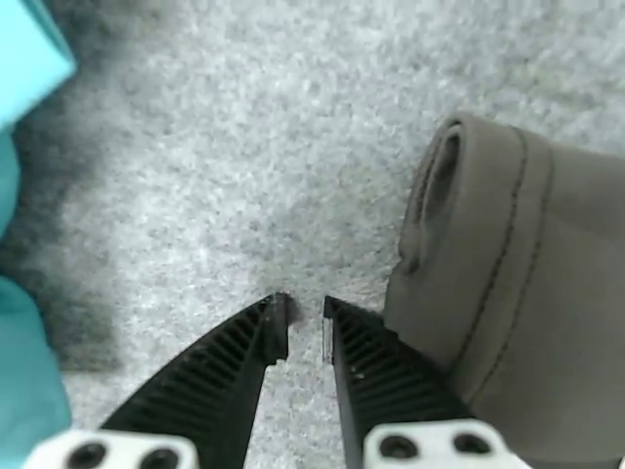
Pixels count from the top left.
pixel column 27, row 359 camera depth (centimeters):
10.3
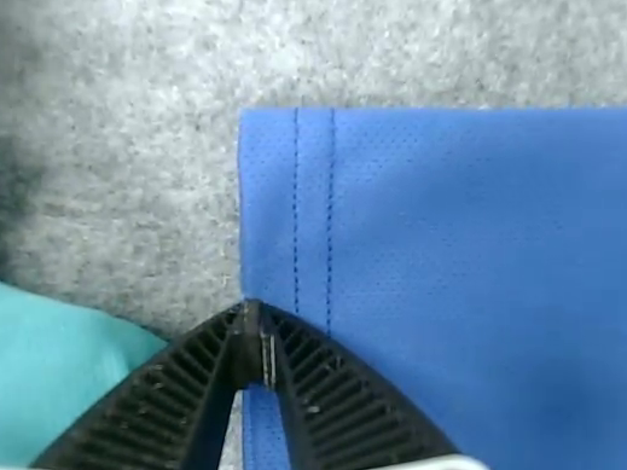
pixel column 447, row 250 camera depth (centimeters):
12.0
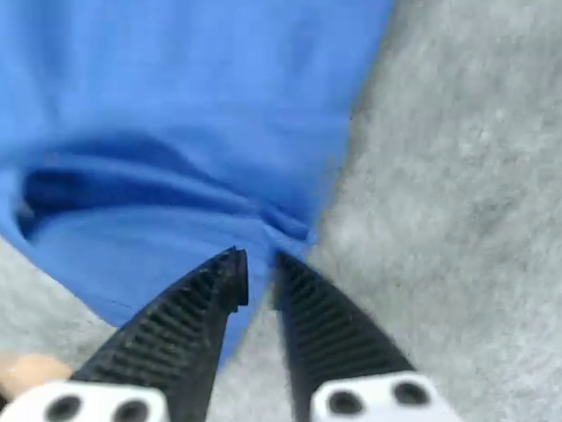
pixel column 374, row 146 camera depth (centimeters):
14.7
